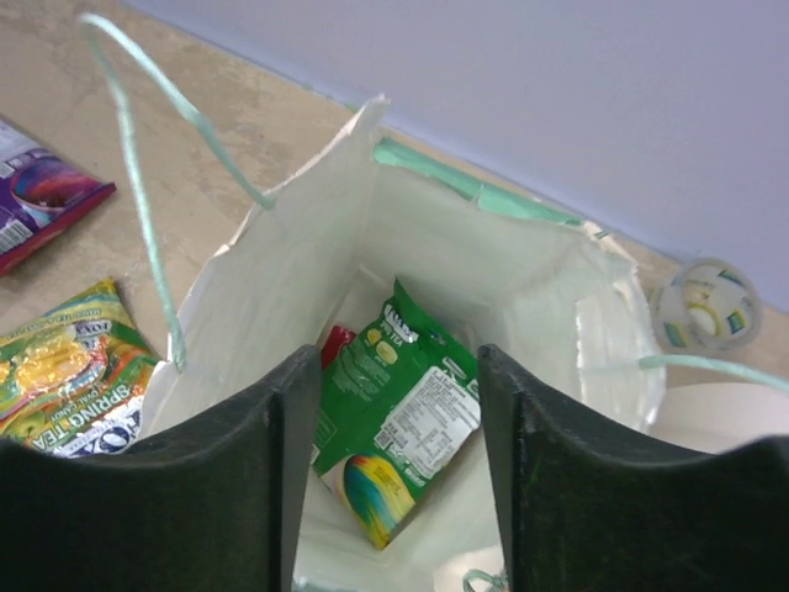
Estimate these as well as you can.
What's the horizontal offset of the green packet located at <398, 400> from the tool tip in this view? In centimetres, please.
0.2 left
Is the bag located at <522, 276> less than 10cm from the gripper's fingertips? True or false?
false
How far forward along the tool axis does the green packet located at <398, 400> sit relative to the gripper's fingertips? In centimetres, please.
9.1
